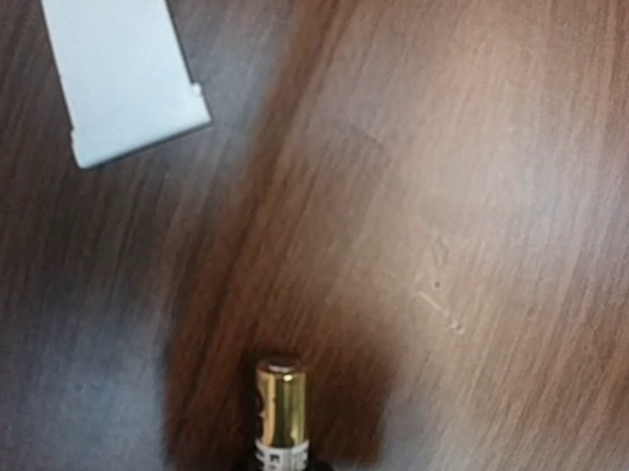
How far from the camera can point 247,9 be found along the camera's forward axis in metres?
0.084

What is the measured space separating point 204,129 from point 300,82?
0.065ft

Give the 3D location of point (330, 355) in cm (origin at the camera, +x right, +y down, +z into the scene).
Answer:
(0.3, 2.4, 9.3)

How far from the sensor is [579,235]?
0.094 m

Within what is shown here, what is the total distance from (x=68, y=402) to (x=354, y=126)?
8.3 cm

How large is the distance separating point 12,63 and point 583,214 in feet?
0.410

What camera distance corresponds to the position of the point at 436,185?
9.1cm

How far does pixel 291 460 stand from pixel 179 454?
0.026 meters

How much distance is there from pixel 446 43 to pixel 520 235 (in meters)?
0.041

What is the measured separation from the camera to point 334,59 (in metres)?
0.087

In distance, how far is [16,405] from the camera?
90mm

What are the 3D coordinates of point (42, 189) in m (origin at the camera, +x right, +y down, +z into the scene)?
(-0.054, -0.009, 0.085)

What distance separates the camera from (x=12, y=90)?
0.082 metres

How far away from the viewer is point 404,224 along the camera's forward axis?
9.1cm

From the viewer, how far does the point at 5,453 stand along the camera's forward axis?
0.300 feet

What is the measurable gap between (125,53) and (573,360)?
0.115 meters

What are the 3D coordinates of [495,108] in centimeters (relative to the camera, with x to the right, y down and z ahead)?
(3.6, -2.5, 9.0)

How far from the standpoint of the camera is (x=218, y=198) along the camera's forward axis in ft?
0.289
